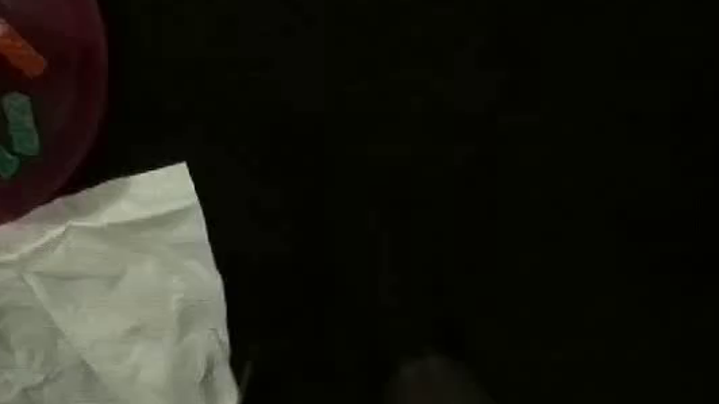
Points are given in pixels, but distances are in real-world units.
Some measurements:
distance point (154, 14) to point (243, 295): 16.0 cm
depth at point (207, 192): 50.4 cm
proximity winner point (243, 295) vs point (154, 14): point (154, 14)
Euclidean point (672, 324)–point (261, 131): 29.1 cm
